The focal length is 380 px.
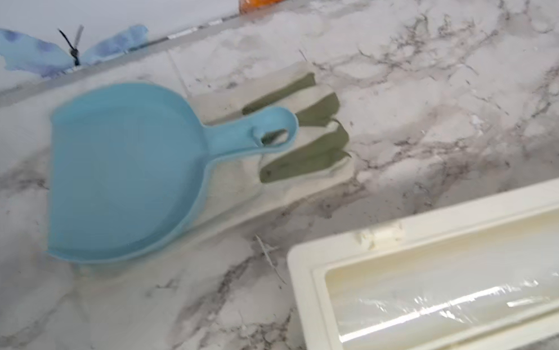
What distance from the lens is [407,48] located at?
423 millimetres

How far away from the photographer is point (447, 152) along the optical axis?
0.356 m

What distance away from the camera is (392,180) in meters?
0.344

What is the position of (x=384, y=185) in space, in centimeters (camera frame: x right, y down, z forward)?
(9.9, 1.0, 34.1)

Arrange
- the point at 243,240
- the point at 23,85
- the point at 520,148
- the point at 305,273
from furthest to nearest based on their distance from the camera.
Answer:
the point at 23,85 > the point at 520,148 > the point at 243,240 > the point at 305,273

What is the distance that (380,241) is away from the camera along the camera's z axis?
23.5 centimetres

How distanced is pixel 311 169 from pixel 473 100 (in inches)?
7.68

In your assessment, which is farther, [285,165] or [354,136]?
[354,136]

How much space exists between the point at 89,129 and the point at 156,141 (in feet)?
0.185

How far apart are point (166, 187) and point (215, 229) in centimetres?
5.5

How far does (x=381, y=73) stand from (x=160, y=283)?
289 mm

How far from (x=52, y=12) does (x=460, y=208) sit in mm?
385

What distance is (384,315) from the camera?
213 mm

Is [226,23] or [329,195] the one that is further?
[226,23]

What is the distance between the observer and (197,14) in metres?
0.440

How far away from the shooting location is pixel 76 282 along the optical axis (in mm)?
303

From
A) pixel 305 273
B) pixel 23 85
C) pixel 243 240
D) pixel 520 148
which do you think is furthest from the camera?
pixel 23 85

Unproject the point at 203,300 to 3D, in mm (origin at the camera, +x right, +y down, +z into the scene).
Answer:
(-57, 93, 299)

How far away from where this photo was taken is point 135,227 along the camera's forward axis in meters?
0.320

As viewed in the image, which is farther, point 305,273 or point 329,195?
point 329,195

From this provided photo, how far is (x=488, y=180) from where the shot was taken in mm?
341

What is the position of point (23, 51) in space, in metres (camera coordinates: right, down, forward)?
(-0.232, -0.104, 0.400)

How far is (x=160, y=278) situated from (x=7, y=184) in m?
0.157
